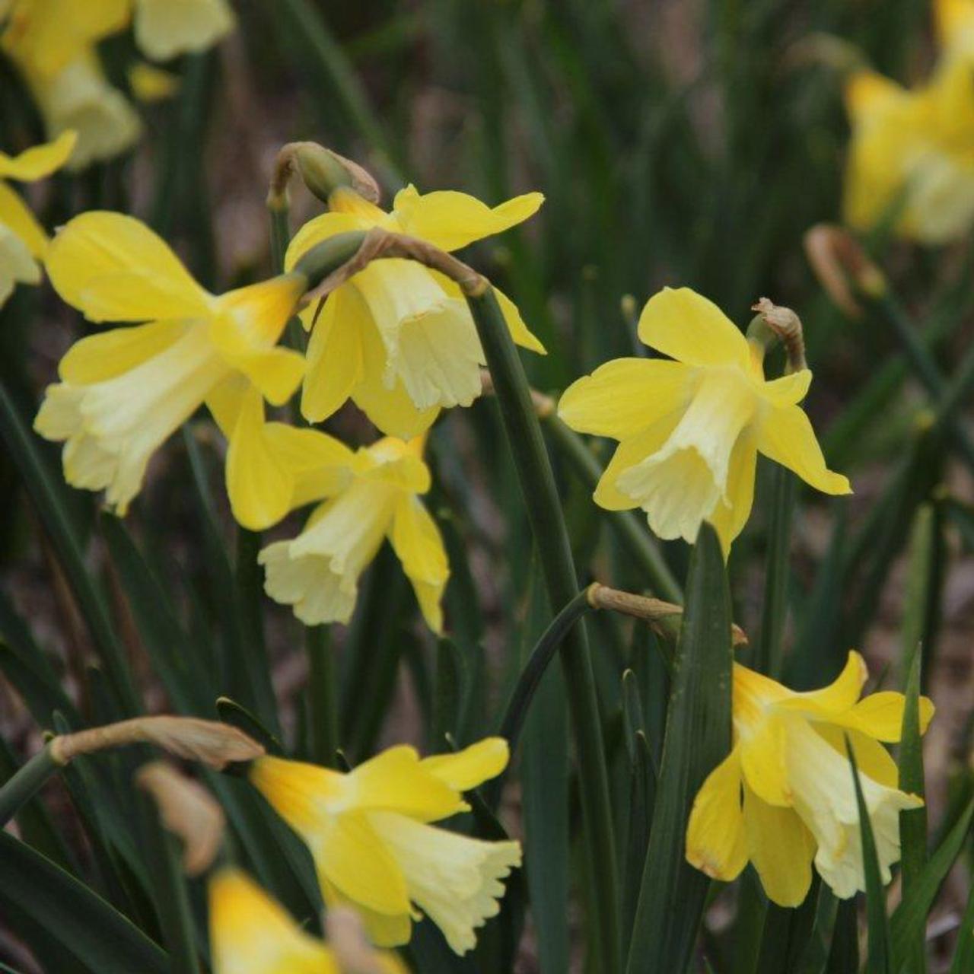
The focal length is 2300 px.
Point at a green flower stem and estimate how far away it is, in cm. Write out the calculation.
Position in the image: (776, 574)
Edge pixels: (768, 674), (784, 468)
Size in pixels = √((784 - 768)² + (674 - 468)²) = 207 px
True size ≈ 4.7 cm
Distance = focal length × true size / size in pixels = 2300 × 4.7 / 207 = 52.2 cm
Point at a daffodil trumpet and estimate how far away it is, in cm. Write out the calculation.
Position in the image: (166, 354)
Edge pixels: (46, 437), (358, 235)
Size in pixels = √((358 - 46)² + (437 - 235)²) = 372 px
True size ≈ 7.2 cm
Distance = focal length × true size / size in pixels = 2300 × 7.2 / 372 = 44.5 cm
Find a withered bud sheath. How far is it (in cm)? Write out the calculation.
Position in the image: (319, 173)
Edge pixels: (274, 169), (378, 184)
Size in pixels = √((378 - 274)² + (184 - 169)²) = 105 px
True size ≈ 2.2 cm
Distance = focal length × true size / size in pixels = 2300 × 2.2 / 105 = 48.2 cm
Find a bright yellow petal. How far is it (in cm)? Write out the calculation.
Position in the image: (121, 272)
Edge pixels: (51, 243), (211, 307)
Size in pixels = √((211 - 51)² + (307 - 243)²) = 172 px
True size ≈ 3.3 cm
Distance = focal length × true size / size in pixels = 2300 × 3.3 / 172 = 44.1 cm
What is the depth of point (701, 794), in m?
0.445
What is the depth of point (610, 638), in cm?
64.6
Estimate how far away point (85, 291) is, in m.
0.436
